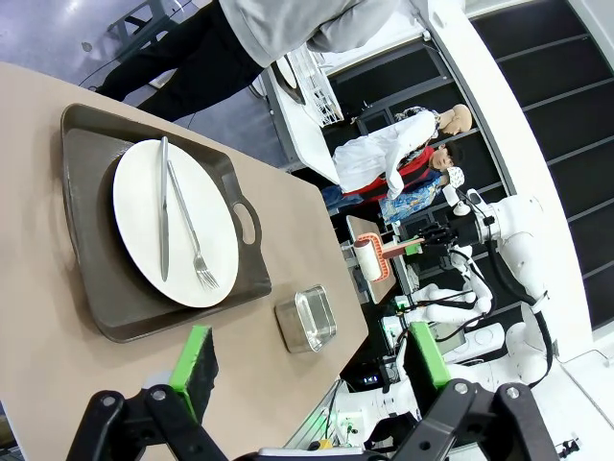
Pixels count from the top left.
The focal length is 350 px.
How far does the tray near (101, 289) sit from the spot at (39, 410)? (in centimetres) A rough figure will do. Approx. 15 centimetres
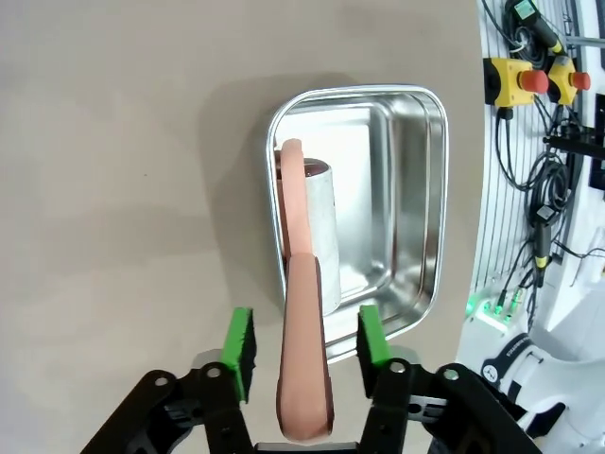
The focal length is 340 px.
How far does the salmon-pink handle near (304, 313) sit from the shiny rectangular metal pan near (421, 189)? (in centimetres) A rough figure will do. Approx. 15 centimetres
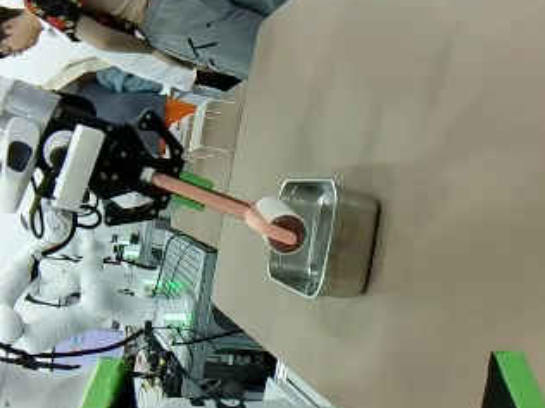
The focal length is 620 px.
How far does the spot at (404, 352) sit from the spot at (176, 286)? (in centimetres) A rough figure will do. Approx. 214 centimetres
